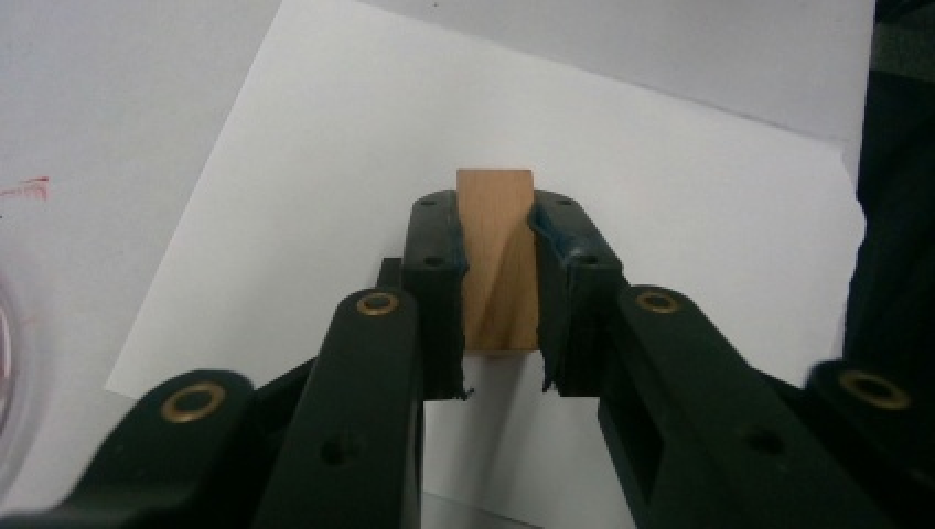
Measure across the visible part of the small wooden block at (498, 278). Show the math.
True size ≈ 3.7 cm
Endpoints: (494, 171), (502, 351)
Size in pixels = √((502 − 494)² + (351 − 171)²) = 180 px
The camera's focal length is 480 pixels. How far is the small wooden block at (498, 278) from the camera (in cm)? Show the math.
Distance = focal length × true size / size in pixels = 480 × 3.7 / 180 = 9.9 cm
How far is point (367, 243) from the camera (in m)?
0.114
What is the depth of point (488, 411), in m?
0.107
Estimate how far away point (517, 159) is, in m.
0.120
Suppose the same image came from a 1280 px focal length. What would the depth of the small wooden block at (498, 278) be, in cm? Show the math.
Distance = focal length × true size / size in pixels = 1280 × 3.7 / 180 = 26.3 cm
